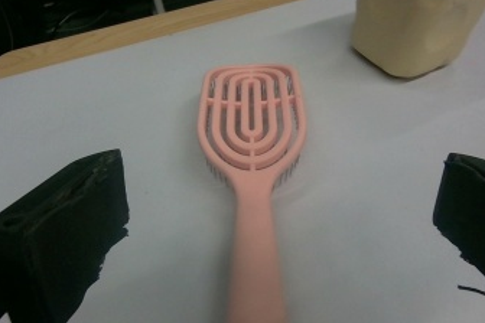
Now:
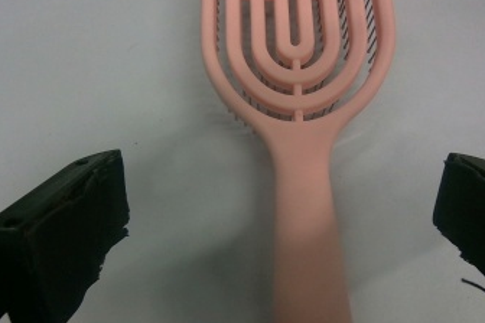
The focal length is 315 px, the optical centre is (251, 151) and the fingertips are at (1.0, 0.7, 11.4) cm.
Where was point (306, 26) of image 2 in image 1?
[258, 120]
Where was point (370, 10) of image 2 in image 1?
[293, 115]
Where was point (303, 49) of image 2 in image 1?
[256, 132]
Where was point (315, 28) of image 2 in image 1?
[265, 124]
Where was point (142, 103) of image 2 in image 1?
[153, 169]
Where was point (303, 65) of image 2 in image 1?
[256, 140]
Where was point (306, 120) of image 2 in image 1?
[257, 170]
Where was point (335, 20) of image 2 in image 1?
[274, 118]
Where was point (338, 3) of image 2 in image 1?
[277, 111]
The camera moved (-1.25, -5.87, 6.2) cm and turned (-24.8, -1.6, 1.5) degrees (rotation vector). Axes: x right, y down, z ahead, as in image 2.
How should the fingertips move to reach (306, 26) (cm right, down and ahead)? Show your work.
Same point in image 1: (258, 120)
Lens distortion: small
Corrected for the turn = (258, 120) rotated by (24.8, 1.6, -1.5) degrees = (266, -34)
Parallax in y = -34 - 26 = -60 px
Pixels from centre = -34 - 151 = -185 px
Depth = (focal length * move down - pixels from centre * move ahead) / parallax = (315 * (-5.87) - (-185) * 6.2) / (-60) = (-1849.05 - (-1147)) / (-60) = -702.05 / (-60) = 11.7 cm
Right of the camera = (x - centre x) * depth / focal length = (306 - 251) * 11.7 / 315 = 2.0 cm
Down from the camera = (y - centre y) * depth / focal length = (26 - 151) * 11.7 / 315 = -4.6 cm
From the fingertips = (right, down, depth) - fingertips = (2.0, -4.6, 11.7) - (1.0, 0.7, 11.4) = (1.0, -5.3, 0.3) cm
Would the fingertips close on that exact spot? no
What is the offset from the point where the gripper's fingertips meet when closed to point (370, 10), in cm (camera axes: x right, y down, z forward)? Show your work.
Same point in image 1: (293, 115)
Lens distortion: small
Corrected for the turn = (293, 115) rotated by (24.8, 1.6, -1.5) degrees = (307, -43)
Parallax in x = 307 - 370 = -63 px
Pixels from centre = 307 - 251 = 56 px
Depth = (focal length * move right - pixels from centre * move ahead) / parallax = (315 * (-1.25) - 56 * 6.2) / (-63) = (-393.75 - 347.2) / (-63) = -740.95 / (-63) = 11.8 cm
Right of the camera = (x - centre x) * depth / focal length = (370 - 251) * 11.8 / 315 = 4.5 cm
Down from the camera = (y - centre y) * depth / focal length = (10 - 151) * 11.8 / 315 = -5.3 cm
From the fingertips = (right, down, depth) - fingertips = (4.5, -5.3, 11.8) - (1.0, 0.7, 11.4) = (3.5, -6.0, 0.4) cm
Would the fingertips close on that exact spot? no
